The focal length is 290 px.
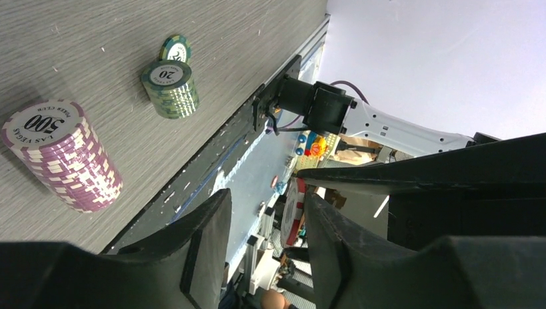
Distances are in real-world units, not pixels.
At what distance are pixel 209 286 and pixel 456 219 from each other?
0.141 m

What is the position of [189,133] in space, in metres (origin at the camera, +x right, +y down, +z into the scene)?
(-0.098, -0.024, 0.338)

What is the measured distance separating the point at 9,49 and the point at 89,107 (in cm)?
5.9

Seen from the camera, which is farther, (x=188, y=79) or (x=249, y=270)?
(x=249, y=270)

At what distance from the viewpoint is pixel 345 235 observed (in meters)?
0.080

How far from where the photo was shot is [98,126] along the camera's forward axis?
21.4 cm

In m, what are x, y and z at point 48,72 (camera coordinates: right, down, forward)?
(-0.133, -0.048, 0.167)

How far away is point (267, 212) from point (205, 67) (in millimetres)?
648

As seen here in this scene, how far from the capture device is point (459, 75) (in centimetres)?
68.8

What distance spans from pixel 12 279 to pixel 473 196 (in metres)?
0.176

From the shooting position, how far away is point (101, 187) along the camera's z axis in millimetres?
187

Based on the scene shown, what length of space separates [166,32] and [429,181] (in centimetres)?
22.7

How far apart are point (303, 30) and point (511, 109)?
534 mm

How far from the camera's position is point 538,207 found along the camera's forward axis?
12.9 cm

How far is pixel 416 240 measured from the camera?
0.579 feet

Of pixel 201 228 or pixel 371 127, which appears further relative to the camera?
pixel 371 127

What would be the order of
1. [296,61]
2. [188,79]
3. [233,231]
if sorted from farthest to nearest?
[233,231] > [296,61] > [188,79]

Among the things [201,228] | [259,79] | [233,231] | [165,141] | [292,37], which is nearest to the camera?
[201,228]

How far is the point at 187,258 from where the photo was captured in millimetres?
64

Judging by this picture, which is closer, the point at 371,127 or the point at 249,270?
the point at 371,127

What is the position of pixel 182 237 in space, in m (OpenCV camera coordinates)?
(-0.025, 0.023, 0.078)

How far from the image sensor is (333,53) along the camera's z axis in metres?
0.801

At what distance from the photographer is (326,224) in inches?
3.57
